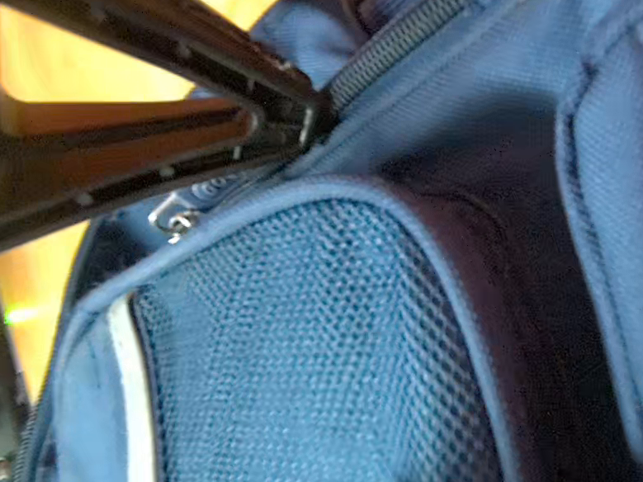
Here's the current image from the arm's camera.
Of the point at (x=168, y=392) and the point at (x=249, y=285), the one with the larger depth is the point at (x=168, y=392).
Of the point at (x=221, y=417) and the point at (x=442, y=81), the one with the larger depth is the point at (x=221, y=417).
distance from the point at (x=221, y=417) to the zipper seen at (x=394, y=40) is roughly 88 mm
The point at (x=307, y=389) has a depth from the camera of 119 mm.
The point at (x=168, y=392) lies at a distance from the point at (x=37, y=138) of about 62 mm.
The camera sees the zipper seen at (x=394, y=40) at a depth of 120 mm.
From the look of it, the point at (x=37, y=138) is 136 mm from the camera.
In this image, the depth of the point at (x=187, y=163) is roughly 138 mm.
